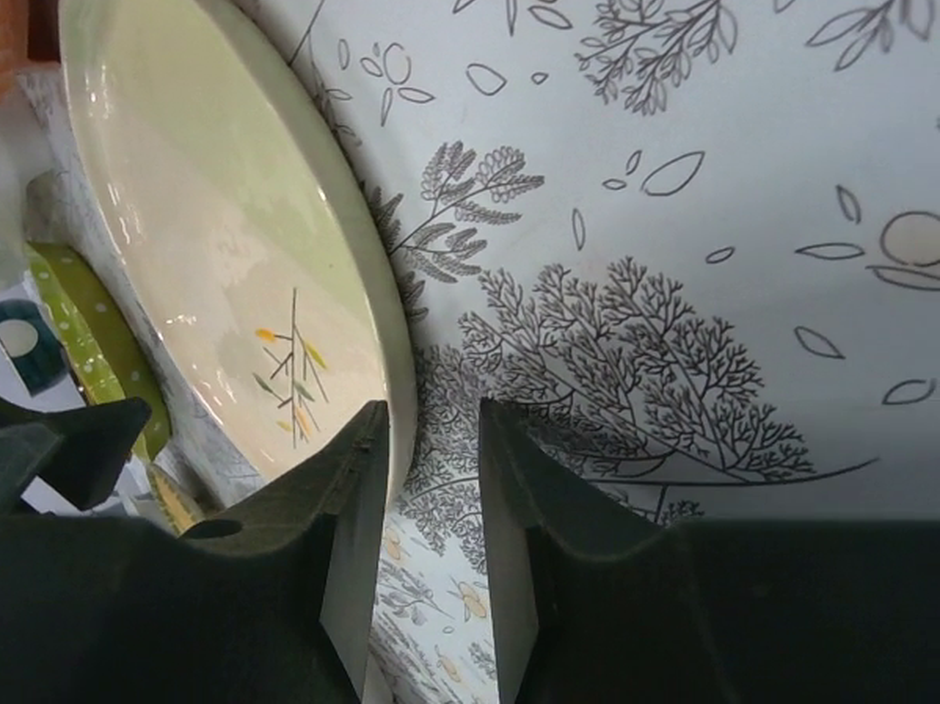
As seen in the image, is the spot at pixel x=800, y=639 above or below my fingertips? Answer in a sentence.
The spot at pixel x=800, y=639 appears below the fingertips in the image.
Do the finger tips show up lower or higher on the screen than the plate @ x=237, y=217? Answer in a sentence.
The finger tips are lower in the picture.
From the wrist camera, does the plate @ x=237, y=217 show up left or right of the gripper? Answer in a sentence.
To line up with the plate @ x=237, y=217, the gripper must shift left.
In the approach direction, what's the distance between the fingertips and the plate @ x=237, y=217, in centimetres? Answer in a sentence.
The approach depth from the fingertips to the plate @ x=237, y=217 is about 7.8 cm.
